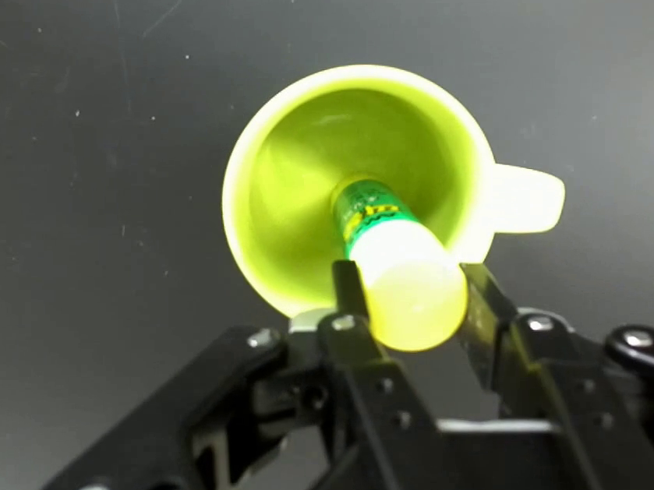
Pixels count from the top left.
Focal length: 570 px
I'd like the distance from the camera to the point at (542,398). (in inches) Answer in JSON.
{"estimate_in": 4.1}
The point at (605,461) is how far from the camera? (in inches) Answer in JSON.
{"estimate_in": 3.1}
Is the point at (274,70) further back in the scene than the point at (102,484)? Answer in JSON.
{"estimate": true}
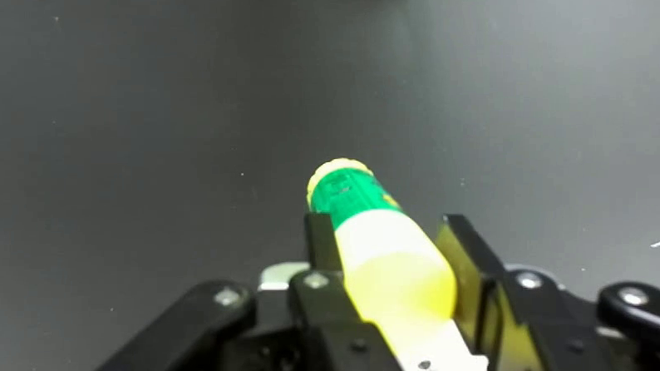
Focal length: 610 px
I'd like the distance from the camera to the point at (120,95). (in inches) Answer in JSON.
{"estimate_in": 13.5}
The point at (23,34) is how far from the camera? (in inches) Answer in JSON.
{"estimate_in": 13.1}
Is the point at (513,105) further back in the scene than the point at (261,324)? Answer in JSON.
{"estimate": true}
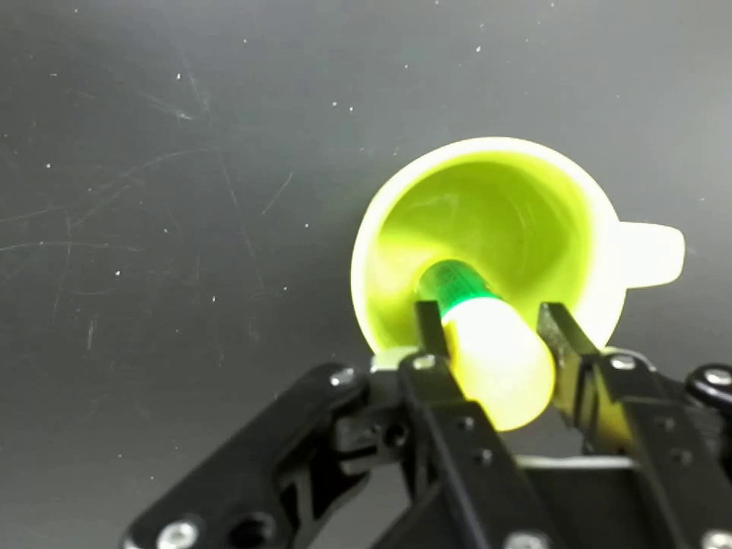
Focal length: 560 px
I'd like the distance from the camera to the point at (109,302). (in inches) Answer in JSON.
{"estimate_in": 10.8}
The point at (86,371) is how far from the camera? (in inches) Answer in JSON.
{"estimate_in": 11.0}
